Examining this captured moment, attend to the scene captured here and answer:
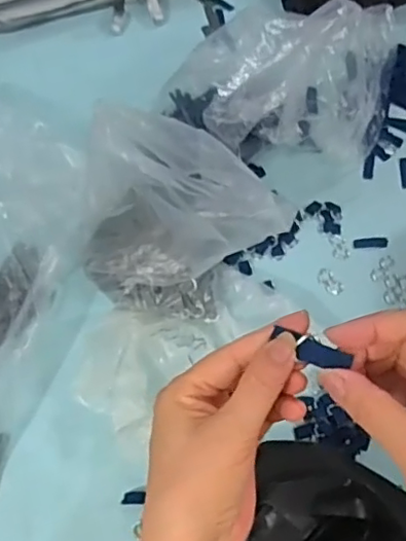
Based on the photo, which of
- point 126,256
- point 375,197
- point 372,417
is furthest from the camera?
point 375,197

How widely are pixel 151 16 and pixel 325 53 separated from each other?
305 millimetres

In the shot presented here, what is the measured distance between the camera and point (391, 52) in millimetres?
795

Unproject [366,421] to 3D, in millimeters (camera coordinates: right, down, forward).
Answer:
(82, 76, 304)

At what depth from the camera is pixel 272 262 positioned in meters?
0.737

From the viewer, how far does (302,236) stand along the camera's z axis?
74.6cm

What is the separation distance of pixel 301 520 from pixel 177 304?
0.844 feet

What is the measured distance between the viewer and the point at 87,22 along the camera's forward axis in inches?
35.85

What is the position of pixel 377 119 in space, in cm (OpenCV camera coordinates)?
(22.2, -19.1, 77.8)

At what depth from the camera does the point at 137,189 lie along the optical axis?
60.7cm

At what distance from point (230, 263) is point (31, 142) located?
0.915ft

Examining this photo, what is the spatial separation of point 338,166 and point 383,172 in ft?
0.193

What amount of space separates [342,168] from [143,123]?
11.13 inches

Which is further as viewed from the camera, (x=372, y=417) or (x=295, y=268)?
(x=295, y=268)

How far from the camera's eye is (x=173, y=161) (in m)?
0.625

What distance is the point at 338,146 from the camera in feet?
2.503

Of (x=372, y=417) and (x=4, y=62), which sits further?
(x=4, y=62)

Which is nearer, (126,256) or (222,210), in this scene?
(222,210)

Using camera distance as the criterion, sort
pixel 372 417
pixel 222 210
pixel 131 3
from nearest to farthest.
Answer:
pixel 372 417 < pixel 222 210 < pixel 131 3

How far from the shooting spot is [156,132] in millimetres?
620

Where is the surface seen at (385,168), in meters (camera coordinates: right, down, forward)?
(0.234, -0.131, 0.780)

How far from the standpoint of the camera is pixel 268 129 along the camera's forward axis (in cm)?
75.6

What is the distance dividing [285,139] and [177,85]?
161 mm
